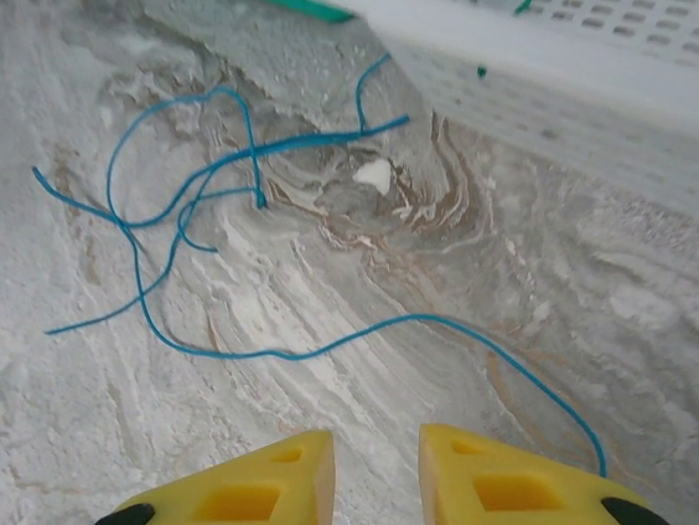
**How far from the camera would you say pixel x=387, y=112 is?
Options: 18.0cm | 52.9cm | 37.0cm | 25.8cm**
25.8cm

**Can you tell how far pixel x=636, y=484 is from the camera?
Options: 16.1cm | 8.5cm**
16.1cm

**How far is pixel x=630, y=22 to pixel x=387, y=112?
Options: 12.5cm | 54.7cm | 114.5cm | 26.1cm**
12.5cm

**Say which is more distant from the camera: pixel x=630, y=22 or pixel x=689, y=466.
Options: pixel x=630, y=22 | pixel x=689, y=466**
pixel x=630, y=22

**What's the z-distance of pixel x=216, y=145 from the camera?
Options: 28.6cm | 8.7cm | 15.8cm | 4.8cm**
28.6cm

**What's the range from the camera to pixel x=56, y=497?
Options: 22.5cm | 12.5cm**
22.5cm

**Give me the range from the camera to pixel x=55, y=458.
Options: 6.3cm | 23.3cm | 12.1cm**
23.3cm

